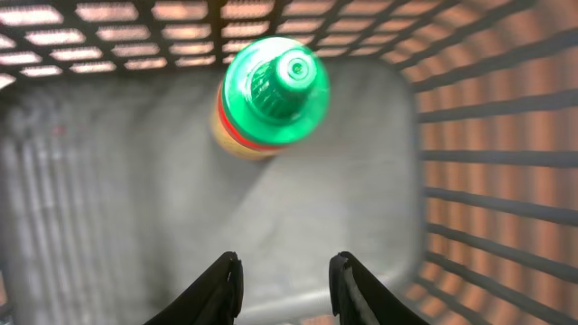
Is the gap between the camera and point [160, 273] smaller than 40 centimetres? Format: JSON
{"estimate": true}
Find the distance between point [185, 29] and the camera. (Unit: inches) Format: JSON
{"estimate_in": 7.3}
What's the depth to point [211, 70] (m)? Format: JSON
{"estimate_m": 0.252}
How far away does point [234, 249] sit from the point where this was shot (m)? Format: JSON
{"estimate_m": 0.261}
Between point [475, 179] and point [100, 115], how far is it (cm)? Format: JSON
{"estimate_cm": 30.7}
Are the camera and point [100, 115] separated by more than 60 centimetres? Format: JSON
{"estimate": false}
